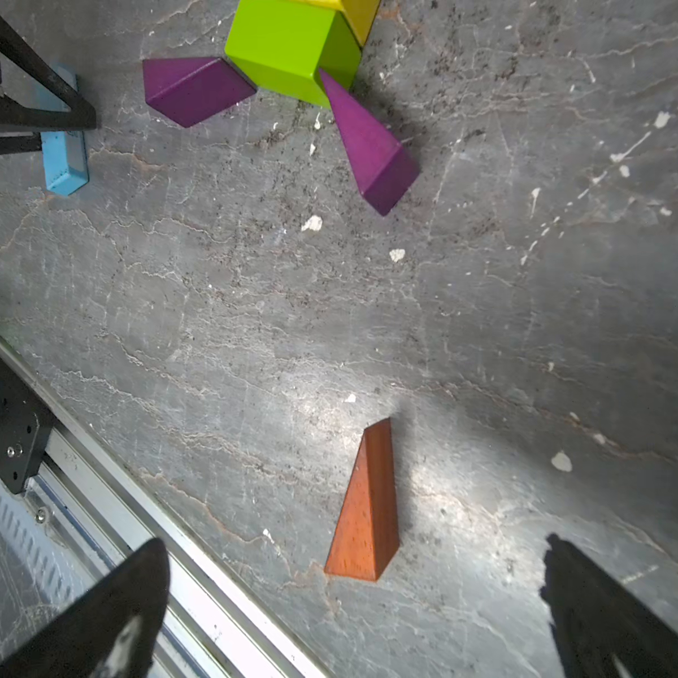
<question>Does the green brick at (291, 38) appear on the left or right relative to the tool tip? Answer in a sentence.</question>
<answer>Compared with the jaws, the green brick at (291, 38) is off to the left.</answer>
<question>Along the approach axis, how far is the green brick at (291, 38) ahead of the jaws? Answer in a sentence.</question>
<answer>The approach depth from the fingertips to the green brick at (291, 38) is about 158 mm.</answer>
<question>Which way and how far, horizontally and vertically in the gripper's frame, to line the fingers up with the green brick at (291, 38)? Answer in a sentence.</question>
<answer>The sideways and vertical offset from the gripper's axis to the green brick at (291, 38) is 37 mm left and 127 mm up.</answer>
